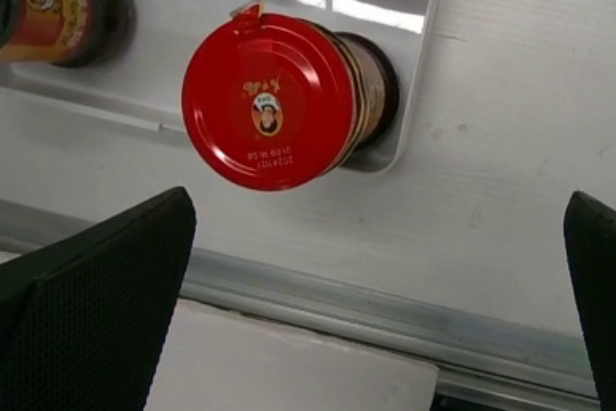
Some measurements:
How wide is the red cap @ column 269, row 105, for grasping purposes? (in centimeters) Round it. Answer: about 6 cm
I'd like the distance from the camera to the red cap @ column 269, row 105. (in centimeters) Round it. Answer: about 22 cm
